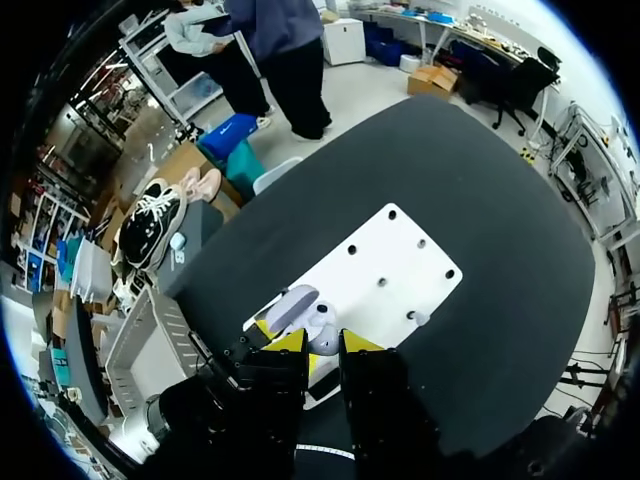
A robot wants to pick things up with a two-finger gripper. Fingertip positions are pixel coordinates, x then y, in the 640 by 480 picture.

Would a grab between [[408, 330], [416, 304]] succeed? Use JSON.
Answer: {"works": true}

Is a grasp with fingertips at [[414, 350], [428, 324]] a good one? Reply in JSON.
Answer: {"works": false, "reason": "finger_hits_object"}

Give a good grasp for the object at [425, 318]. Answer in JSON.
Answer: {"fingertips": [[407, 330], [421, 304]]}

